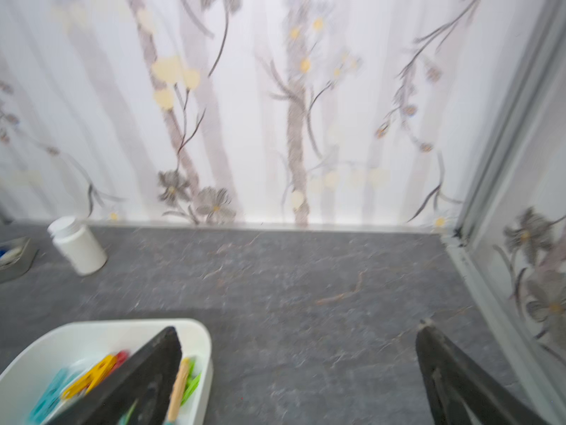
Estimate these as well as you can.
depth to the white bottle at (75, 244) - 47.3 centimetres
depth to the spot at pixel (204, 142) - 51.9 centimetres
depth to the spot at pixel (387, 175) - 49.9 centimetres
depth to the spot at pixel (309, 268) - 48.8 centimetres
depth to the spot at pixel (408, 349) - 35.3 centimetres
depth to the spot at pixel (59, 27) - 43.4 centimetres
